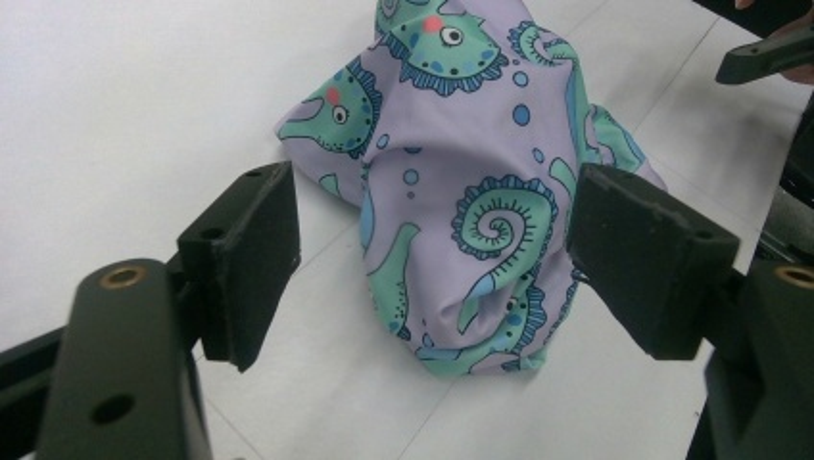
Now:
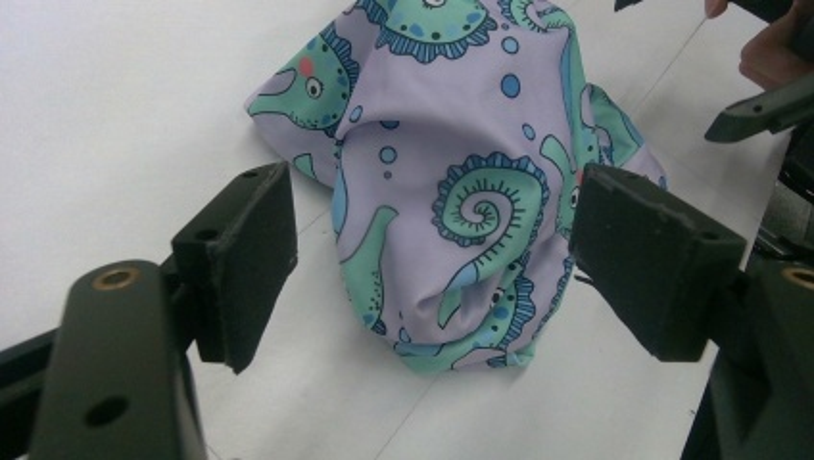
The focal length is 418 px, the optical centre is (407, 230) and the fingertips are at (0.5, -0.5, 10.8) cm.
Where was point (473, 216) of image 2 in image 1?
[489, 232]
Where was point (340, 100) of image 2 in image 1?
[364, 125]
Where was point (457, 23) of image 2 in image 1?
[473, 60]
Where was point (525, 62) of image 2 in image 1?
[534, 93]
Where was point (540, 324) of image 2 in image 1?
[551, 330]
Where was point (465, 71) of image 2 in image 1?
[481, 103]
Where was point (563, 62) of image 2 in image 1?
[568, 91]
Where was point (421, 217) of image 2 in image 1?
[442, 233]
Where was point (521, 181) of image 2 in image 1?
[532, 200]
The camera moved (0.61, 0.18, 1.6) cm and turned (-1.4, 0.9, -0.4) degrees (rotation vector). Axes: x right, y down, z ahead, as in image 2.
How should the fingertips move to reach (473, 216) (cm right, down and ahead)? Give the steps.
In image 1: (489, 232)
Lens distortion: small
Without the rotation = (489, 232) rotated by (1.4, -0.9, 0.4) degrees = (482, 222)
Disparity in x = 482 − 473 = 9 px, too small to triangulate
Depth ≈ 14.7 cm
Right of the camera = (x − centre x) × depth / focal length = (473 − 407) × 14.7 / 418 = 2.3 cm
Down from the camera = (y − centre y) × depth / focal length = (216 − 230) × 14.7 / 418 = -0.5 cm
From the fingertips = (right, down, depth) − fingertips = (2.3, -0.5, 14.7) − (0.5, -0.5, 10.8) = (1.8, 0.0, 3.9) cm
Between the fingers? no
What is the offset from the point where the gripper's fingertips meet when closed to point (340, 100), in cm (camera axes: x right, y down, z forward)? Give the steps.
In image 1: (364, 125)
Lens distortion: small
Without the rotation = (364, 125) rotated by (1.4, -0.9, 0.4) degrees = (358, 114)
Disparity in x = 358 − 340 = 18 px
Pixels from centre = 358 − 407 = -49 px
Depth = (focal length × move right − pixels from centre × move ahead) / disparity = (418 × 0.61 − (-49) × 1.6) / 18 = (254.98 − (-78.4)) / 18 = 333.38 / 18 = 18.5 cm
Right of the camera = (x − centre x) × depth / focal length = (340 − 407) × 18.5 / 418 = -3.0 cm
Down from the camera = (y − centre y) × depth / focal length = (100 − 230) × 18.5 / 418 = -5.8 cm
From the fingertips = (right, down, depth) − fingertips = (-3.0, -5.8, 18.5) − (0.5, -0.5, 10.8) = (-3.5, -5.3, 7.7) cm
Between the fingers? no
